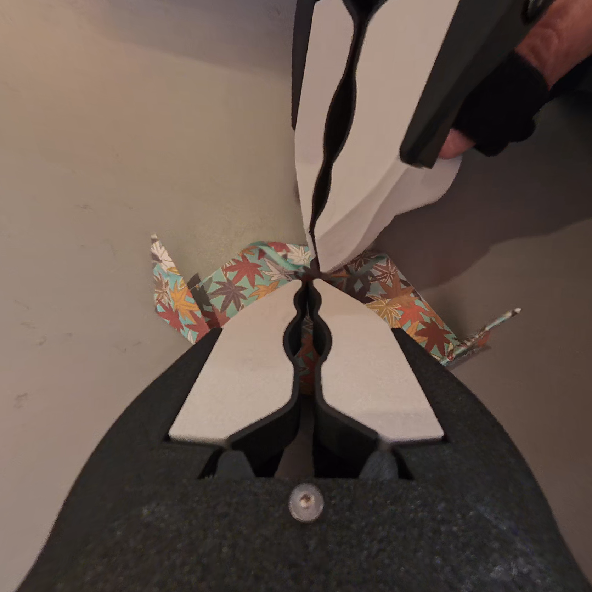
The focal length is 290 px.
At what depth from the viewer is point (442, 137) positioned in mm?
81

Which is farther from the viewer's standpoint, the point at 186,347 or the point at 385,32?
the point at 186,347

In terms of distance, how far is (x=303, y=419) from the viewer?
13.4 centimetres

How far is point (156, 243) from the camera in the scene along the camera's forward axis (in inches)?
5.46

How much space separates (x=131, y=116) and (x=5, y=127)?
0.230 feet

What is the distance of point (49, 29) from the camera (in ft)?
0.611

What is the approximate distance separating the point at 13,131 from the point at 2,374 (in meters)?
0.134

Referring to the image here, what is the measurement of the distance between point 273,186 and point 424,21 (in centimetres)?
10.0

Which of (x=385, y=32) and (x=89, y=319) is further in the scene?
(x=89, y=319)

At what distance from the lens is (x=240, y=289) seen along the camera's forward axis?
0.148m

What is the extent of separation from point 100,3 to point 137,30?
3.2 cm

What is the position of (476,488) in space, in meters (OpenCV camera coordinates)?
(0.034, 0.037, 0.051)

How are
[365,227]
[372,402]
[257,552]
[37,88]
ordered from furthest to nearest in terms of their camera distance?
[37,88] > [365,227] > [372,402] > [257,552]

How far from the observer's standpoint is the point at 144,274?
0.152 meters

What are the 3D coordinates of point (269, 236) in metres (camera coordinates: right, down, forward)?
(-0.014, -0.031, 0.154)

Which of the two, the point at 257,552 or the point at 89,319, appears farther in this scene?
the point at 89,319

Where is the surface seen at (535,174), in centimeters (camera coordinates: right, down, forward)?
(13.4, -6.8, 15.4)

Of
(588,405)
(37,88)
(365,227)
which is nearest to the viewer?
(365,227)

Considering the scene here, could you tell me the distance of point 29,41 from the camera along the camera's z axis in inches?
7.27

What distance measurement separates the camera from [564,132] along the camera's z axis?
0.519 feet

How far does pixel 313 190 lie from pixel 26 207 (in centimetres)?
15.9

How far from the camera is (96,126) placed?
171 millimetres

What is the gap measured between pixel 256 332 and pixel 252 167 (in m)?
0.108
